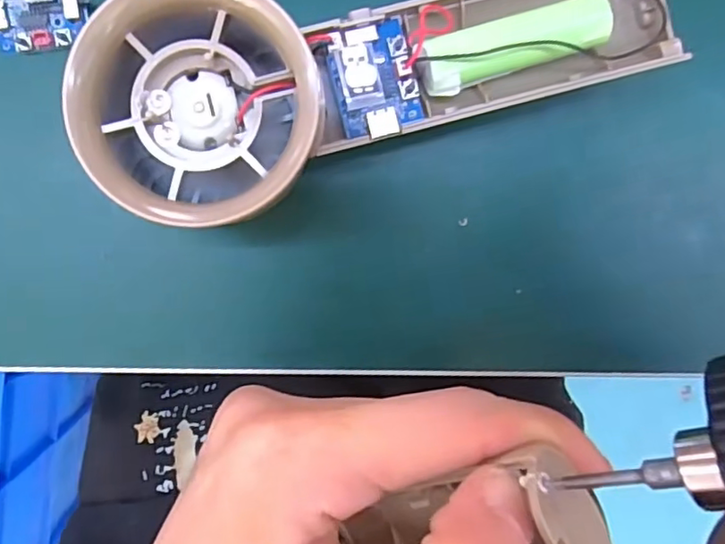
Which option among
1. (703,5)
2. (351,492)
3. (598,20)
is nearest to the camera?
(351,492)

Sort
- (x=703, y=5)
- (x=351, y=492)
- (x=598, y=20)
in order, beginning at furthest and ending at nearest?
(x=703, y=5) → (x=598, y=20) → (x=351, y=492)

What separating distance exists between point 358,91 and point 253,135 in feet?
0.098

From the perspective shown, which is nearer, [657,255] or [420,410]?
[420,410]

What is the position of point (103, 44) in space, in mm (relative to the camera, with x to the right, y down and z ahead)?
(-60, -52, 128)

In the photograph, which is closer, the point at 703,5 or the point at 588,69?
the point at 588,69

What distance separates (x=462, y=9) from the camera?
0.163 meters

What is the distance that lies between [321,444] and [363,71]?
0.091 meters

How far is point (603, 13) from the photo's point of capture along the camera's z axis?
0.159m

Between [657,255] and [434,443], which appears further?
[657,255]

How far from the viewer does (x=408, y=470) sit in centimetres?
13.0

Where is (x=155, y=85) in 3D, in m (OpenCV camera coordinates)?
(-0.051, -0.046, 0.139)

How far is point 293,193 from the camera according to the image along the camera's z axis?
19.1 cm

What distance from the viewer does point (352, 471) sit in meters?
0.127

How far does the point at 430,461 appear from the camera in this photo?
0.131 metres

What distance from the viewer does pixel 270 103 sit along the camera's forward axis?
0.140m

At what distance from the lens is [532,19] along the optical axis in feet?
0.527

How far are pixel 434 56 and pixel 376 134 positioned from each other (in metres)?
0.025

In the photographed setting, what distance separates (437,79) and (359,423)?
0.298 feet

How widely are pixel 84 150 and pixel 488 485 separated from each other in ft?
0.378

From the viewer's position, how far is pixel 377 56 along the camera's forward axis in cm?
15.9

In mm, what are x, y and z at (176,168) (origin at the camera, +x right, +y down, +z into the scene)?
(-45, -25, 138)
